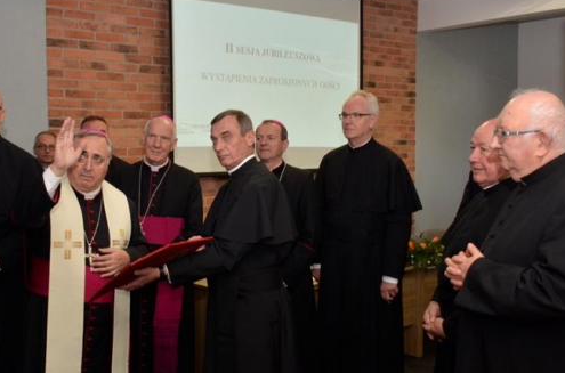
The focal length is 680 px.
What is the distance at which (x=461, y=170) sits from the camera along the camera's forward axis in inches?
344

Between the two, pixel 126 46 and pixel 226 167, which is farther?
pixel 126 46

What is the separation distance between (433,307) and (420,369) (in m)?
2.65

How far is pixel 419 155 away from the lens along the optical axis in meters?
8.20

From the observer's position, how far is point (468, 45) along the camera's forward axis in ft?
28.6

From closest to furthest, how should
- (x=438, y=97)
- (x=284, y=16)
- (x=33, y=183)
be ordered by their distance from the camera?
(x=33, y=183), (x=284, y=16), (x=438, y=97)

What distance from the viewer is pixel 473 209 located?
3.19m

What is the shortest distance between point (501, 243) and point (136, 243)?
1673mm

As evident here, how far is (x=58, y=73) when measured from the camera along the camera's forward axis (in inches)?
204

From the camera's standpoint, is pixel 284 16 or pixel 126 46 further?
pixel 284 16

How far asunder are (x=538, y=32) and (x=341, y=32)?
3371mm

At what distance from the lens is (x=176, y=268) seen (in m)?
3.10

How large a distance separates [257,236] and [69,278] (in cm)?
86

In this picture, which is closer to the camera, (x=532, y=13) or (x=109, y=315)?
(x=109, y=315)

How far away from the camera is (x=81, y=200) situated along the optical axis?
305cm

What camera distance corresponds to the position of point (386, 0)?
774 cm

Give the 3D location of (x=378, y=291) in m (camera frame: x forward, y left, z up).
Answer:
(4.28, -0.59, -0.65)

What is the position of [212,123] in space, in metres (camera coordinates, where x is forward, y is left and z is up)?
(3.35, 0.34, 0.31)

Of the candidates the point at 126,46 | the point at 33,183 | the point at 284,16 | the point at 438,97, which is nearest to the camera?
the point at 33,183

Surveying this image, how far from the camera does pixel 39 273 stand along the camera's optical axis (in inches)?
117

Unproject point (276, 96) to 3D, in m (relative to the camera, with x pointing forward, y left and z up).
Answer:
(6.69, 0.06, 0.88)

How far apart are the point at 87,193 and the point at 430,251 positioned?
12.2 feet

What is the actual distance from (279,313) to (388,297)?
1.25 metres
